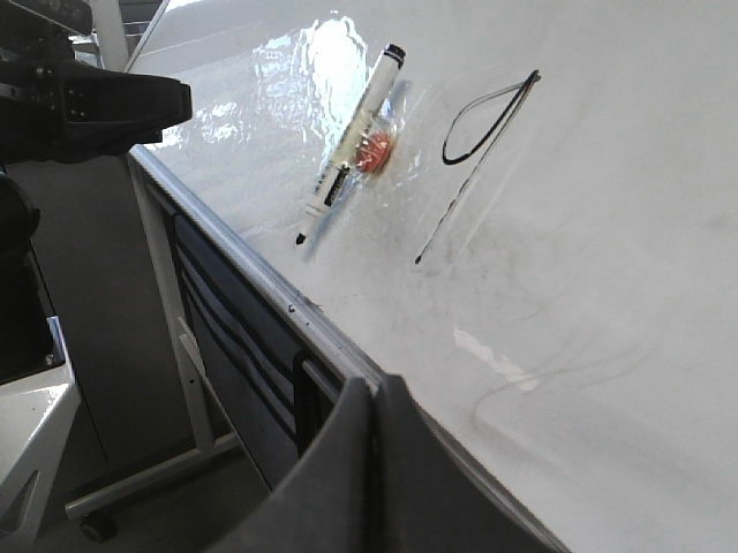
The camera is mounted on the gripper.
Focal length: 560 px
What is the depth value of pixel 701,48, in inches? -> 9.7in.
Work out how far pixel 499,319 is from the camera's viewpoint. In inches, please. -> 10.4in.
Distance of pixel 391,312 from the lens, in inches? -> 12.2in.
